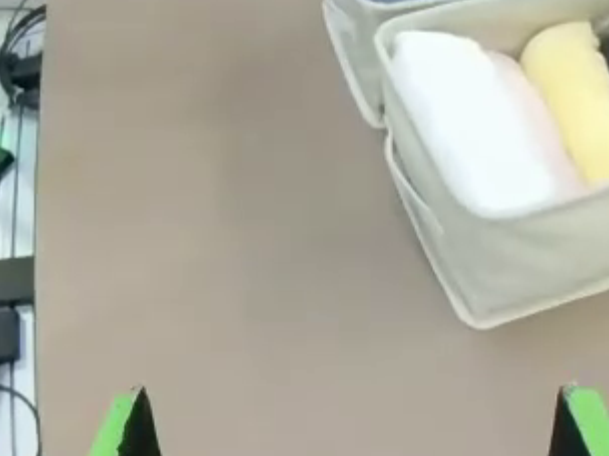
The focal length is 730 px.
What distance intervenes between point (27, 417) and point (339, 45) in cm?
51.0

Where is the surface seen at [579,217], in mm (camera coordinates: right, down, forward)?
(180, -7, 452)

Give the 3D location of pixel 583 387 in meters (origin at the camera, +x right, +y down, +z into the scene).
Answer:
(0.206, 0.119, 0.504)

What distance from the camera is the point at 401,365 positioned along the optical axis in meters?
0.54

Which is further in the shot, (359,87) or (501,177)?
(359,87)

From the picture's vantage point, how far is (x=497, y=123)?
0.50 m

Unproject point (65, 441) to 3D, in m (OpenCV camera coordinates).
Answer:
(-0.188, 0.166, 0.531)

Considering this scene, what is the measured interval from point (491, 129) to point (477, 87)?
5.2 cm

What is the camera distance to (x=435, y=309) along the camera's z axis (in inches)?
22.08

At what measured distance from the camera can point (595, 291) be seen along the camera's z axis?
21.25 inches

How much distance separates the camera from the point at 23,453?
2.248ft

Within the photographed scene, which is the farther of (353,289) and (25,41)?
(25,41)

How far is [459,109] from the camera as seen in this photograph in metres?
0.51

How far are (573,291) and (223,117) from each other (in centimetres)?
38.0

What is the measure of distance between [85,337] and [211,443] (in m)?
0.15

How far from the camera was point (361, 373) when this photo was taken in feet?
1.76

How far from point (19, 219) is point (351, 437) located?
56.2 centimetres

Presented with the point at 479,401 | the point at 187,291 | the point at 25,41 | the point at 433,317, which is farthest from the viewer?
the point at 25,41

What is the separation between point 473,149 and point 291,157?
0.756 feet

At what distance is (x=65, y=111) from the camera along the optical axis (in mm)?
759

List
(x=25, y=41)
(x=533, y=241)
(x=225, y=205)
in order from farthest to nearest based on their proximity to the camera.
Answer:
1. (x=25, y=41)
2. (x=225, y=205)
3. (x=533, y=241)

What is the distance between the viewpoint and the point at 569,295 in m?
0.53

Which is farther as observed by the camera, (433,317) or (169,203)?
(169,203)
